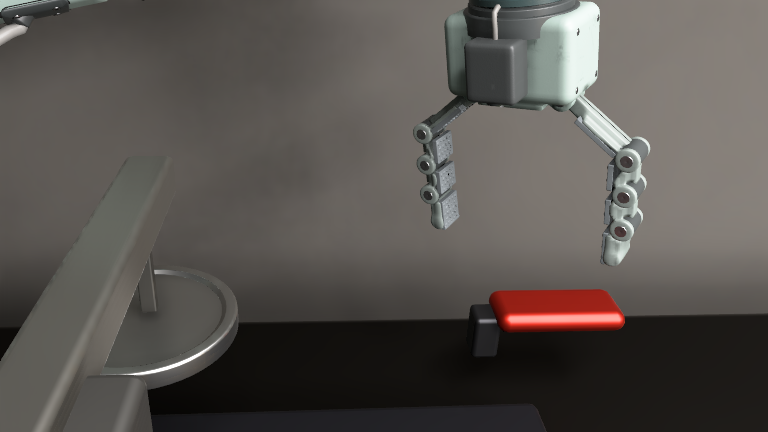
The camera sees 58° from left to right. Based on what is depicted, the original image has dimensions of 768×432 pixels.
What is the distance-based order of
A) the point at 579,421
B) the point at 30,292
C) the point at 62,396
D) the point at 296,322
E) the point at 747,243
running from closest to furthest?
the point at 62,396 < the point at 579,421 < the point at 296,322 < the point at 30,292 < the point at 747,243

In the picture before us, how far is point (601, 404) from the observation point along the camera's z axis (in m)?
0.444

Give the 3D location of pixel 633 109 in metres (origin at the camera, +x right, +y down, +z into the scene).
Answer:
(0.268, -0.115, 0.740)

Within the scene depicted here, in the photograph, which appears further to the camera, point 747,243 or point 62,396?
point 747,243

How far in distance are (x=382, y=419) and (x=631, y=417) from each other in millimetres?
162

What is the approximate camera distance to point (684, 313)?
87.4cm

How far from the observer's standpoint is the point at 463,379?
0.459 metres

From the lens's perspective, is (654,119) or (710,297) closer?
(654,119)

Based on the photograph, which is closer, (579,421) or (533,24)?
(533,24)

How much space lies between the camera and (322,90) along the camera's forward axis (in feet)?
2.289

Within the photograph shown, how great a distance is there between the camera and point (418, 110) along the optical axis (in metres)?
0.717

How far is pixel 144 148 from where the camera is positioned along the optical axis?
70.7cm

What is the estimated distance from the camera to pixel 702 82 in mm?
734

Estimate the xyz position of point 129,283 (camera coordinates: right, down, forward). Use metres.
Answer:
(-0.082, 0.022, 0.222)

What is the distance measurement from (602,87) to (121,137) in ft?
1.644

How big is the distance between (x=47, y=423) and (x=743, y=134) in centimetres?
78.7

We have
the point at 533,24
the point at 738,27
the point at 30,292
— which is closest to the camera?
the point at 533,24

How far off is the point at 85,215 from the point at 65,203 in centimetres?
2.3

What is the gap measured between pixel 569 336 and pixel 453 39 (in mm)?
235

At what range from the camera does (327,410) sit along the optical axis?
40.2 centimetres

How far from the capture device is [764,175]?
793 millimetres

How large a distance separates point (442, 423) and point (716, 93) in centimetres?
53.6

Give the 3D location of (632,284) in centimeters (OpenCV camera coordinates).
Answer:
(30.5, 8.4, 84.6)
